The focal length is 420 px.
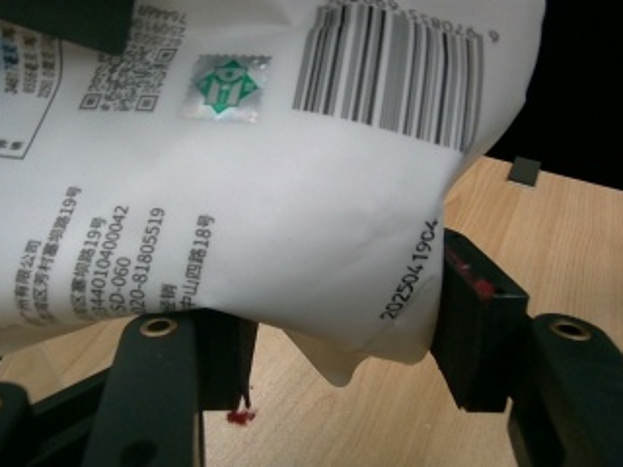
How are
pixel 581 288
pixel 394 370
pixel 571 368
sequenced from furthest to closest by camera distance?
pixel 581 288, pixel 394 370, pixel 571 368

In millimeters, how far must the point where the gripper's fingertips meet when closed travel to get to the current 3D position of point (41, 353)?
159

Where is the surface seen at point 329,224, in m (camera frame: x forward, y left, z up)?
(0.065, -0.003, 0.001)

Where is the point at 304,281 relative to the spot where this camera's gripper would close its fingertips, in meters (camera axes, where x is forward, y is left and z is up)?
(-0.047, 0.007, -0.001)

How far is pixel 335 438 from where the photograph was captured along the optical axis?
166 millimetres

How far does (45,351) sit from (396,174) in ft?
0.64

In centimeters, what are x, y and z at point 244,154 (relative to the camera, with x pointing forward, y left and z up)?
(6.5, 1.0, 1.2)

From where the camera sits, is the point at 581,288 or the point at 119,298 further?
the point at 581,288

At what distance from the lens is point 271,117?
0.07 meters

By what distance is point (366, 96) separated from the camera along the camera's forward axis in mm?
66

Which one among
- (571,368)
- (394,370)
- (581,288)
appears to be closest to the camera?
(571,368)

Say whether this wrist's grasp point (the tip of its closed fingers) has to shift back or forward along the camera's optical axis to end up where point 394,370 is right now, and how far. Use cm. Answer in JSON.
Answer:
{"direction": "forward", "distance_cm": 8.0}

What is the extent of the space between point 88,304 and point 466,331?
0.06m

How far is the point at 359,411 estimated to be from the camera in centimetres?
17.6

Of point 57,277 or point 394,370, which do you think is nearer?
point 57,277

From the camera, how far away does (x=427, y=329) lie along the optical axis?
8.1 cm

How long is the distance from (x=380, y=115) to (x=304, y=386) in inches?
5.74

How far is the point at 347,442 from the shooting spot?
0.541ft

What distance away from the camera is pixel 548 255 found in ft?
0.88

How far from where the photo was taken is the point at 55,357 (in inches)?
7.39

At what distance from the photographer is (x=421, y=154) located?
0.07 m

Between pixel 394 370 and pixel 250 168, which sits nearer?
pixel 250 168

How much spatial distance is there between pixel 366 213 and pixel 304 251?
0.038 feet

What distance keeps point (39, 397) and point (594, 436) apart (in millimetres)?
197

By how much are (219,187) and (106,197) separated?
0.060 ft

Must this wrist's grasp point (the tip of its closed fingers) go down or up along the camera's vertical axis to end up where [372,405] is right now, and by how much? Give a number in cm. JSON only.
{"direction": "down", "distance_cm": 6.6}

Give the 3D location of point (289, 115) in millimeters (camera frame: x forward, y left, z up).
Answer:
(66, 4, 18)
